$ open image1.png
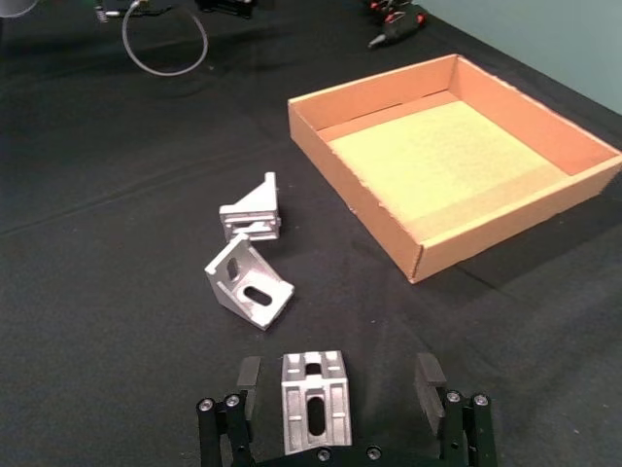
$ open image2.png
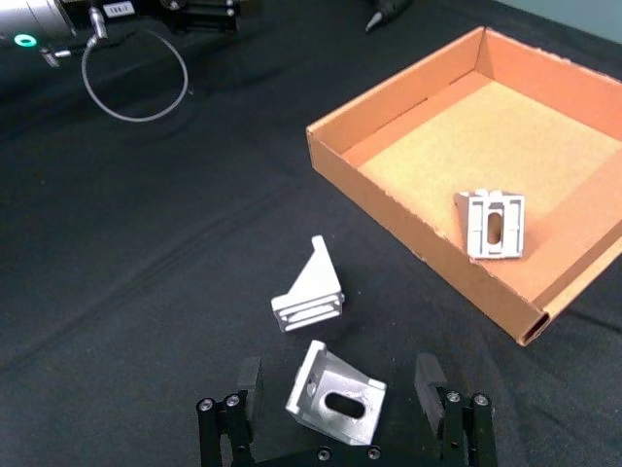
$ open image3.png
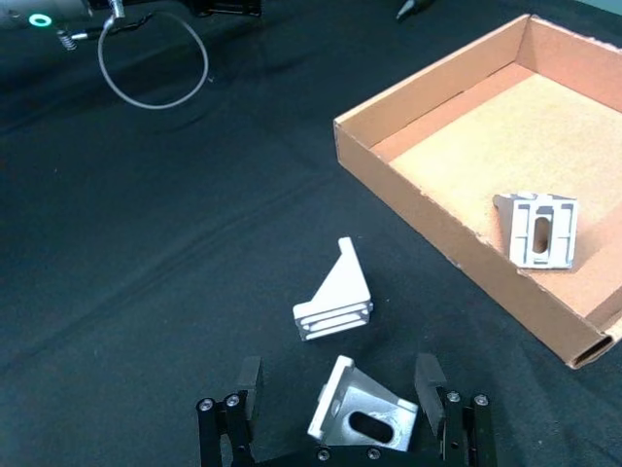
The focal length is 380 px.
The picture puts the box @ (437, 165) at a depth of 28 centimeters.
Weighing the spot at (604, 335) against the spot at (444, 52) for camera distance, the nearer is the spot at (604, 335).
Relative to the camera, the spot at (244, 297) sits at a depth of 24 centimeters.
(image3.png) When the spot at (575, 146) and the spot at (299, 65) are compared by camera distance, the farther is the spot at (299, 65).
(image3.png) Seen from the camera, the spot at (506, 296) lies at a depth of 21 centimeters.
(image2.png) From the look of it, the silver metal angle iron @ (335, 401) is 21 centimeters from the camera.
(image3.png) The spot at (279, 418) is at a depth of 20 centimeters.
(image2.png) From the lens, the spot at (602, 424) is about 19 centimeters away.
